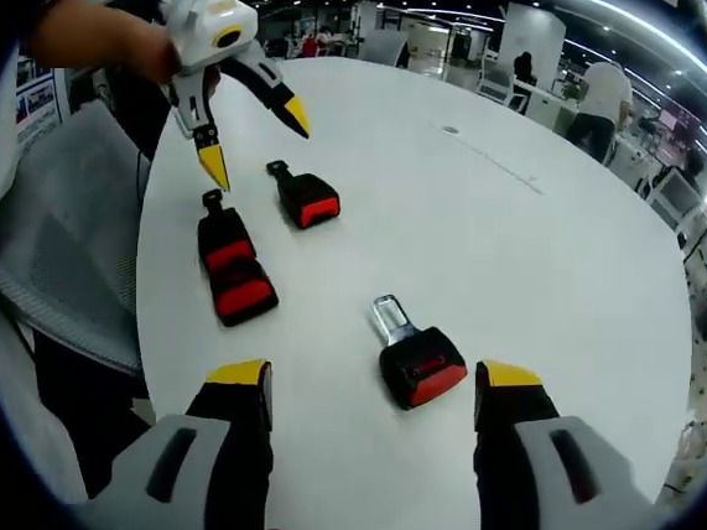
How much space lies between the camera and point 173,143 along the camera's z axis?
0.445 metres

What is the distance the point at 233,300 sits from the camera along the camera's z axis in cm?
18.7

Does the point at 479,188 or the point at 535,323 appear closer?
the point at 535,323

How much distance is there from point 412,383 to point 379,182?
271 millimetres

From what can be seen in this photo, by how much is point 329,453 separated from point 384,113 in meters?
0.602

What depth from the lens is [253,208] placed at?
11.80 inches

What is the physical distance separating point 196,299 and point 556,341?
35.2 cm

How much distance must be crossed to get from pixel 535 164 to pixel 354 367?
0.578 metres

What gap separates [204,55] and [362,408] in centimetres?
31.5

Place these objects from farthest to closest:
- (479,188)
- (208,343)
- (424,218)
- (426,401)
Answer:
(479,188) → (424,218) → (208,343) → (426,401)

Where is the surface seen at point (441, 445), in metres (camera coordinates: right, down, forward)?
(0.060, 0.127, 0.145)

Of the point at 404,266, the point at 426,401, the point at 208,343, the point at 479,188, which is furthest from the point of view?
the point at 479,188

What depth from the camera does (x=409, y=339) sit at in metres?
0.174

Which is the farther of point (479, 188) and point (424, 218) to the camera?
point (479, 188)

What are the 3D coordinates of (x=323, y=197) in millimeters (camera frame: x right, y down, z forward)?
(-31, -70, 267)

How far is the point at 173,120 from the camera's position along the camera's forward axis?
570mm

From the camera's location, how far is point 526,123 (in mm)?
632

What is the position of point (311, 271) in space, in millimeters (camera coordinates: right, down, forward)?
(-39, 6, 243)

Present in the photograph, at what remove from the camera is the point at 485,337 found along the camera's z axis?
8.01 inches

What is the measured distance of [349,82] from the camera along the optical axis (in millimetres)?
708

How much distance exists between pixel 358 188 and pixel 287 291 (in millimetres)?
175

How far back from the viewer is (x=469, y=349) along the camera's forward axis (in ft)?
0.644

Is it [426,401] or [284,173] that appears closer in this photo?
[426,401]
